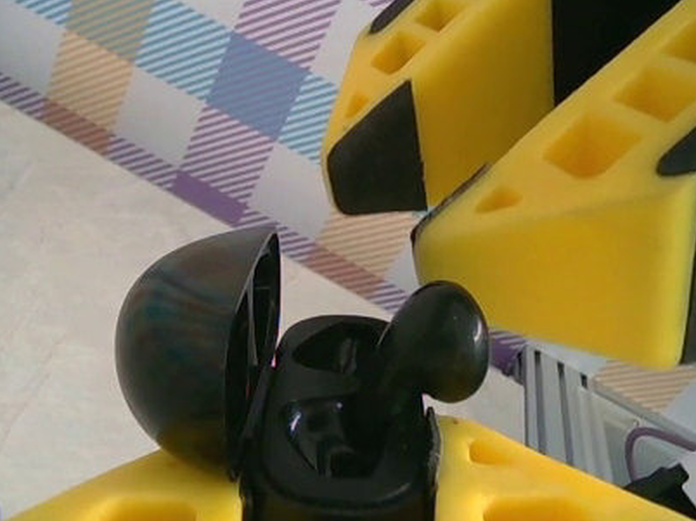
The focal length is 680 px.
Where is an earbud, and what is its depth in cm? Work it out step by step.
Location: (433, 348)
Endpoints: (359, 382), (485, 324)
Size in pixels = sqrt((485 - 359)^2 + (382 - 324)^2) = 139 px
True size ≈ 1.7 cm
Depth = focal length * true size / size in pixels = 680 * 1.7 / 139 = 8.3 cm
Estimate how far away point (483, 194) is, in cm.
9.8
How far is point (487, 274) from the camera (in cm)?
9.8
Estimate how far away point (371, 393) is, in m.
0.081
